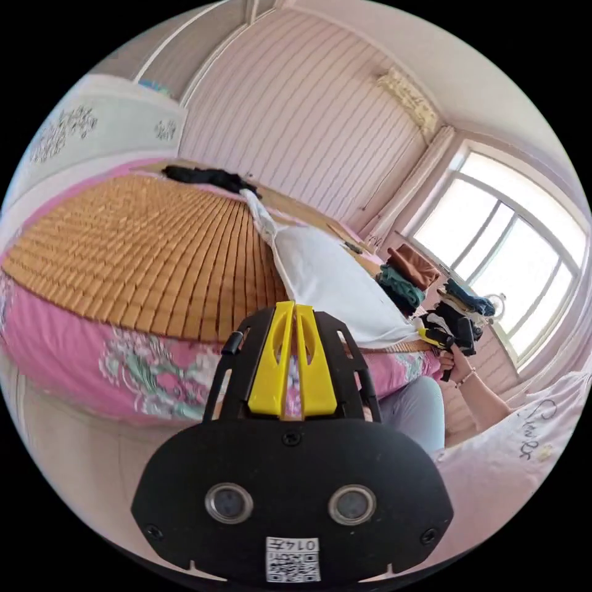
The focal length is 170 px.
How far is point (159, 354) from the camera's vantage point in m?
0.178

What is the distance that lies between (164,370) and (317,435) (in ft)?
0.723

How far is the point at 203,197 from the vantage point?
2.114 ft

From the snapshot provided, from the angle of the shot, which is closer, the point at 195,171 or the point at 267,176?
the point at 195,171

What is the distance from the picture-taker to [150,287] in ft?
0.745

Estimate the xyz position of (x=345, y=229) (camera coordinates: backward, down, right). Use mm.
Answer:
(-1838, -820, 523)

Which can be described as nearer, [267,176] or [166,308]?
[166,308]

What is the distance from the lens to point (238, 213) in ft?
2.140

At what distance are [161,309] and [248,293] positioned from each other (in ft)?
0.549

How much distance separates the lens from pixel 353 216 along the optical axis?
7.139 feet

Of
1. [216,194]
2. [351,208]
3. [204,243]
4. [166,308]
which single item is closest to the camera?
[166,308]

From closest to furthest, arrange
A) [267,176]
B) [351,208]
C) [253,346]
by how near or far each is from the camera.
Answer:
[253,346] < [267,176] < [351,208]

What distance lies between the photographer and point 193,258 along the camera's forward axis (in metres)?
0.333

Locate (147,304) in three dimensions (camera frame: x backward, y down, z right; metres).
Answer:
(-0.206, 0.005, -0.232)

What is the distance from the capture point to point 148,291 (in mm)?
219

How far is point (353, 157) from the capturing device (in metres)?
1.589

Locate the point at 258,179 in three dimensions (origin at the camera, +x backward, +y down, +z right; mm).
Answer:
(-1598, -1344, -442)

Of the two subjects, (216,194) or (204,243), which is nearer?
(204,243)

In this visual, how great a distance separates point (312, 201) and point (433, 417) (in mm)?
2238

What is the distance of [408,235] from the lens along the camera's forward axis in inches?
83.96

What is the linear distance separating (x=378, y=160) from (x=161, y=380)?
2.679 metres

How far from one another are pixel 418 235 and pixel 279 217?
226.8cm

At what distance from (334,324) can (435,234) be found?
2771 millimetres
